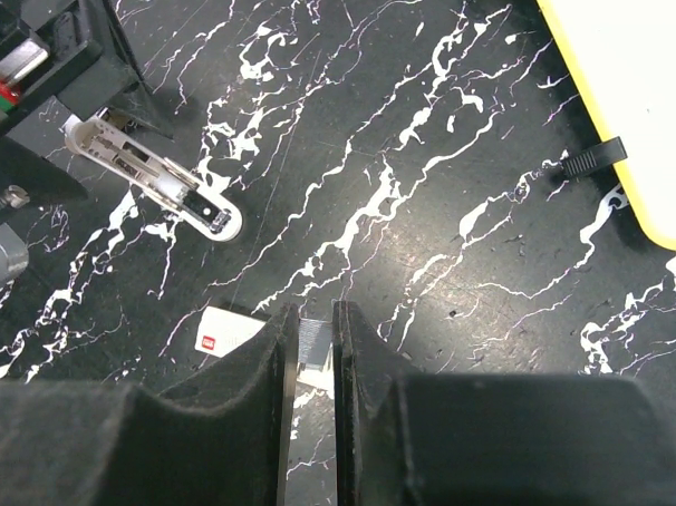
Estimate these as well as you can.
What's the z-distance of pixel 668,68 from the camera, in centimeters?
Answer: Roughly 22.5 centimeters.
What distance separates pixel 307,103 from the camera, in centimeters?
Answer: Somewhere near 30.0 centimeters.
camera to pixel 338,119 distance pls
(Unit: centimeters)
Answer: The camera is 29.6 centimeters from pixel 338,119.
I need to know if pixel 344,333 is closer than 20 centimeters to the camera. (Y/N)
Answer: Y.
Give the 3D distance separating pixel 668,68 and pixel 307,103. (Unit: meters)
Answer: That's roughly 0.207 meters.
